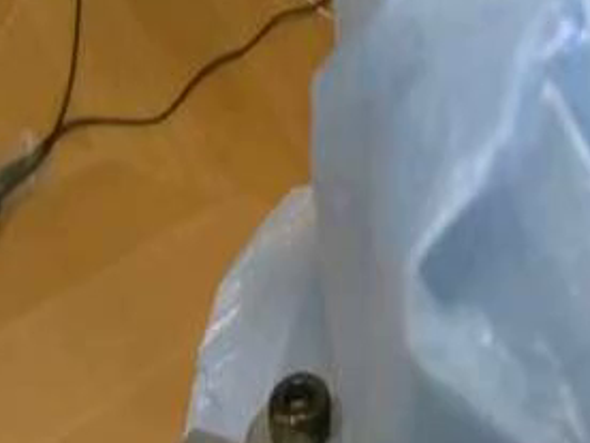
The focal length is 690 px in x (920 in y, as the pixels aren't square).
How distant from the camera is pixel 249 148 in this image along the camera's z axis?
1.173m

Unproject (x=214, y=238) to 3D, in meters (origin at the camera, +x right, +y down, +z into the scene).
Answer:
(-0.113, 0.019, 1.094)

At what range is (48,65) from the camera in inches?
46.58

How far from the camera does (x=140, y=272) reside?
1055 millimetres

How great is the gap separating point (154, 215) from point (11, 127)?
231 millimetres

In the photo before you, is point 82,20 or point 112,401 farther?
point 82,20

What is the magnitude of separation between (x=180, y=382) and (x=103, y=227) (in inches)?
8.36

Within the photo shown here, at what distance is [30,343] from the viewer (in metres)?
0.992

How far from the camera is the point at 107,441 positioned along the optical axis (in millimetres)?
950

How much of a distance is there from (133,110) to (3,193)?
20.9 centimetres

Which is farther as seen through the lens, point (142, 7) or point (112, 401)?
point (142, 7)

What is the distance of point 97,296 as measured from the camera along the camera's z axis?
1.030 metres

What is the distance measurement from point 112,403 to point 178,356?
0.093 meters

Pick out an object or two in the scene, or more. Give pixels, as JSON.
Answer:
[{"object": "bag", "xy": [509, 257]}]

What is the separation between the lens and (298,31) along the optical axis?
130.3 cm

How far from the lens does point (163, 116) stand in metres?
1.175

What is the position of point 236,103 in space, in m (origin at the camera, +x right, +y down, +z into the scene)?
(-0.091, -0.148, 1.208)
